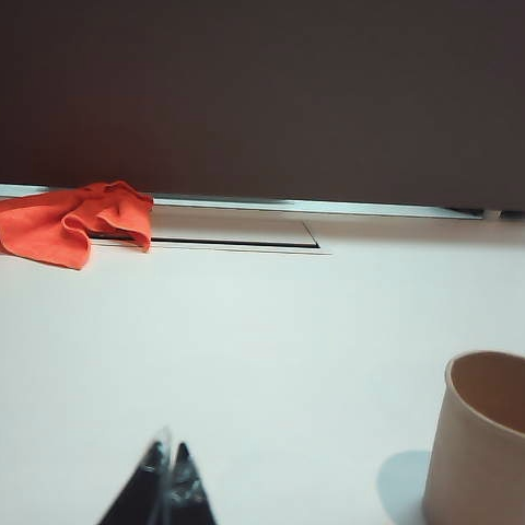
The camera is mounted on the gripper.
Q: For this image, determine the depth of the cup at (492, 476).
A: 23.3 centimeters
Q: Should the hand be moved left or right to match up with the cup at (492, 476)?
A: right
